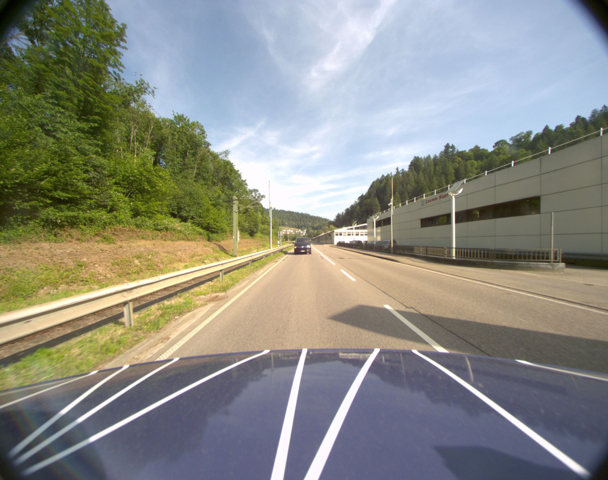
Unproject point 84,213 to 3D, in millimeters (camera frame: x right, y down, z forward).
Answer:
(-15675, -2046, 15147)

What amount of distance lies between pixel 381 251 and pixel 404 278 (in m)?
13.9

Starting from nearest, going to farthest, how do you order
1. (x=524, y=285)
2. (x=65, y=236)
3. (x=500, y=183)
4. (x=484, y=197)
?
(x=524, y=285), (x=65, y=236), (x=500, y=183), (x=484, y=197)

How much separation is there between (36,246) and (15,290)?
13.9 feet

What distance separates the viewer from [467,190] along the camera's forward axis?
20687mm

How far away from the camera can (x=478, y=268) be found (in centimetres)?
1022

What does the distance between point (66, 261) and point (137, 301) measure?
11819 millimetres

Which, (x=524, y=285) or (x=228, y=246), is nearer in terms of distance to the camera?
(x=524, y=285)

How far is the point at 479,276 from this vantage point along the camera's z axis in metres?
8.61

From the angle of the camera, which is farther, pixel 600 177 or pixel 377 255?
pixel 377 255

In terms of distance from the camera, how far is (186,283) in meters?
5.30

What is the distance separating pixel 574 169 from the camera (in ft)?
41.5

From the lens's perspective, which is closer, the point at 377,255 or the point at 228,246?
the point at 377,255

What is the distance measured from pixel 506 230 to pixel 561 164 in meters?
5.25

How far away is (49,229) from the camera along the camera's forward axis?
477 inches

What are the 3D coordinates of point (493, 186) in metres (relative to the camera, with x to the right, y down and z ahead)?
(15.70, -4.68, 17.79)

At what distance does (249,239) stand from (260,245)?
333 centimetres

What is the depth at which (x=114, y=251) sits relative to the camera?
14.1 metres

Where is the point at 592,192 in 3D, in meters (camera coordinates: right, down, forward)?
(16.00, -2.77, 11.91)

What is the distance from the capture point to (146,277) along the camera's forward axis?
13.3 meters

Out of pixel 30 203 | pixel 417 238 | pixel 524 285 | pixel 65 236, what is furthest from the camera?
pixel 417 238

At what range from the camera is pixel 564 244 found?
43.2 ft

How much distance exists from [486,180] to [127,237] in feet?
99.1
